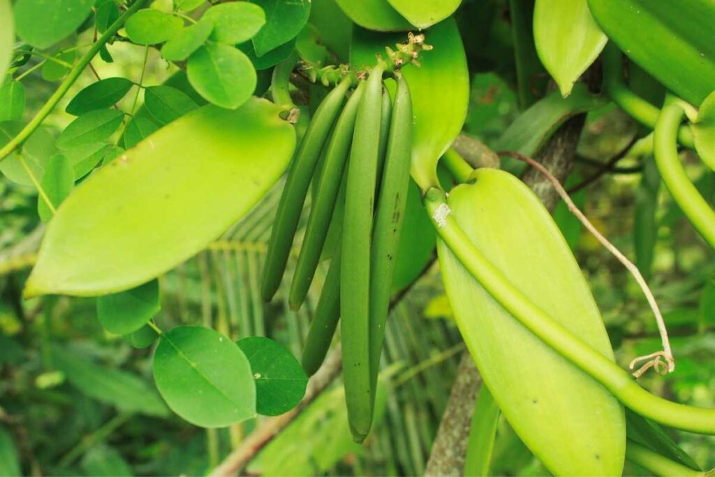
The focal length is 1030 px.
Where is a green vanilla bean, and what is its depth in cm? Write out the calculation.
Position in the image: (360, 258)
Edge pixels: (355, 438), (380, 63)
Apparent span = sqrt((380 - 355)^2 + (438 - 63)^2) = 376 px
Actual span ≈ 17.1 cm
Distance from the camera = focal length * actual span / apparent span = 1030 * 17.1 / 376 = 46.8 cm
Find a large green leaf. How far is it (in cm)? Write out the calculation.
Position in the image: (163, 201)
Edge pixels: (26, 291), (285, 121)
Apparent span = sqrt((285 - 26)^2 + (291 - 121)^2) = 310 px
Actual span ≈ 13.3 cm
Distance from the camera = focal length * actual span / apparent span = 1030 * 13.3 / 310 = 44.2 cm
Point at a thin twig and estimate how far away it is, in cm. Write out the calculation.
Position in the image: (623, 260)
Edge pixels: (512, 151), (673, 369)
Apparent span = sqrt((673 - 512)^2 + (369 - 151)^2) = 271 px
Actual span ≈ 13.4 cm
Distance from the camera = focal length * actual span / apparent span = 1030 * 13.4 / 271 = 50.9 cm
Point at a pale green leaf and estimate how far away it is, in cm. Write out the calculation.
Position in the image: (204, 377)
Edge pixels: (161, 336), (248, 418)
Apparent span = sqrt((248 - 161)^2 + (418 - 336)^2) = 120 px
Actual span ≈ 5.3 cm
Distance from the camera = focal length * actual span / apparent span = 1030 * 5.3 / 120 = 45.5 cm
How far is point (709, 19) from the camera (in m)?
0.504
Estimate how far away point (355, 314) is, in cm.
47.1
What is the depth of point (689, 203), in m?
0.500
